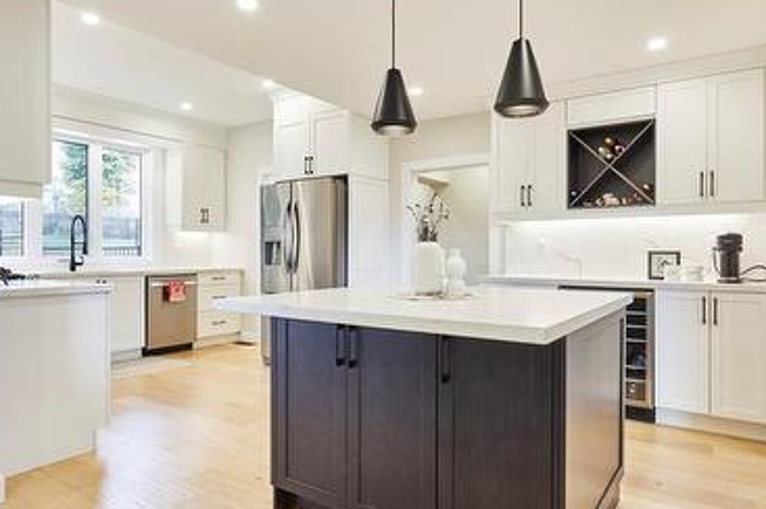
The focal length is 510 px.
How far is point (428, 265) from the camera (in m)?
2.184
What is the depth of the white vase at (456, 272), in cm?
226.2
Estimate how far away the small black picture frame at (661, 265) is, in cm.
379.8
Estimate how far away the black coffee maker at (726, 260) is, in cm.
328.9
